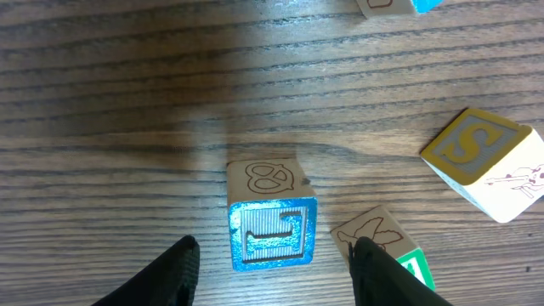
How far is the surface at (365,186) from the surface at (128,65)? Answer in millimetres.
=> approx. 110 mm
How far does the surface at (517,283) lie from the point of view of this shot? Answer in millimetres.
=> approx. 181 mm
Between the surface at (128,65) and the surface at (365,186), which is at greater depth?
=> the surface at (365,186)
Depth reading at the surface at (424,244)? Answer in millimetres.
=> approx. 153 mm
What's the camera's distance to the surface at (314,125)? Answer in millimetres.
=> approx. 114 mm
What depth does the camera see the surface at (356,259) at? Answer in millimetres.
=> approx. 91 mm
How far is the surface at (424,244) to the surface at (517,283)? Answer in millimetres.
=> approx. 89 mm
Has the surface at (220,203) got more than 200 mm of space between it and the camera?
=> no
